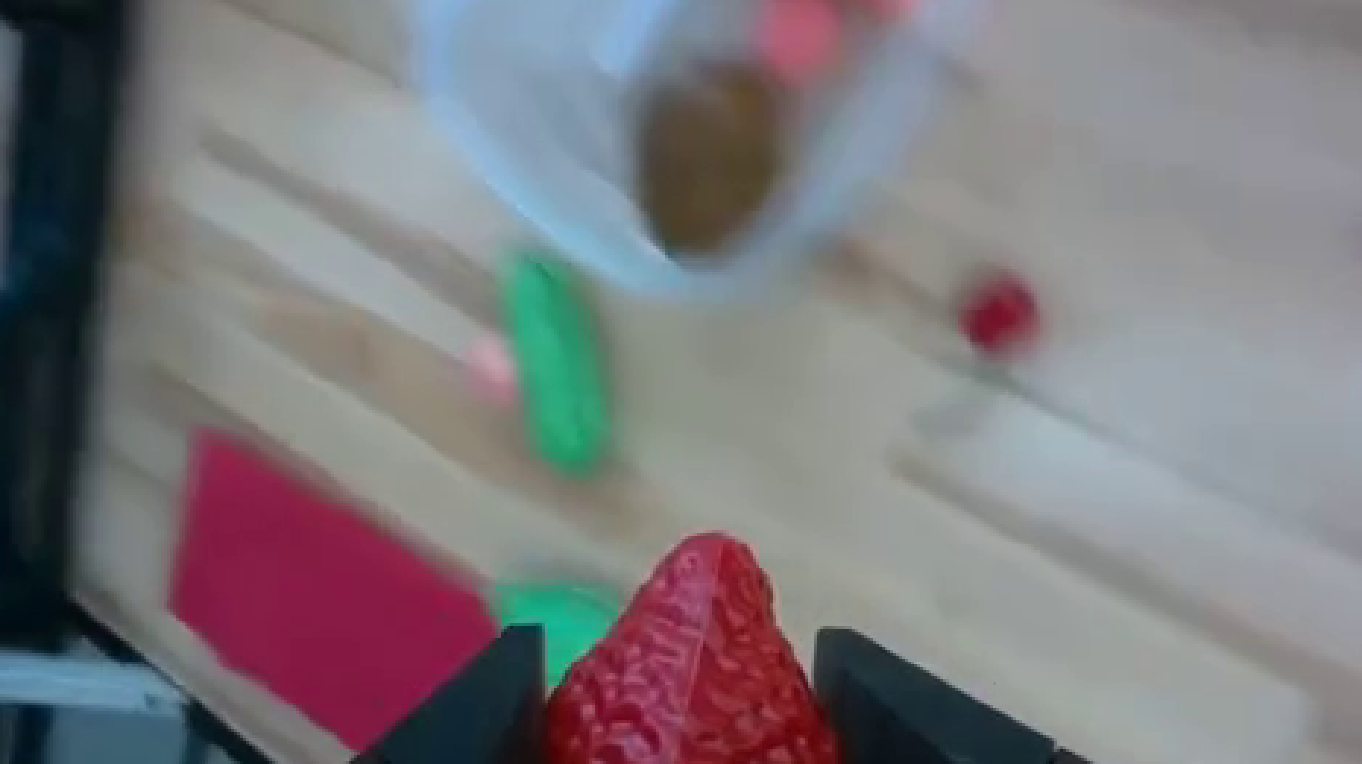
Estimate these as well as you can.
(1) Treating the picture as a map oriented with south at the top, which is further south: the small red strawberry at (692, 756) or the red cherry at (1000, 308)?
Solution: the red cherry
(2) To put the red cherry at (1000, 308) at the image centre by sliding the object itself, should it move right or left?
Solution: left
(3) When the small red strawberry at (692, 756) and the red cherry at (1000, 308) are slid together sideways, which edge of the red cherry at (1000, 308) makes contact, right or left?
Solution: left
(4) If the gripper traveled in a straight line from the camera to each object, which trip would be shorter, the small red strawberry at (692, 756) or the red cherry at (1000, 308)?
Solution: the small red strawberry
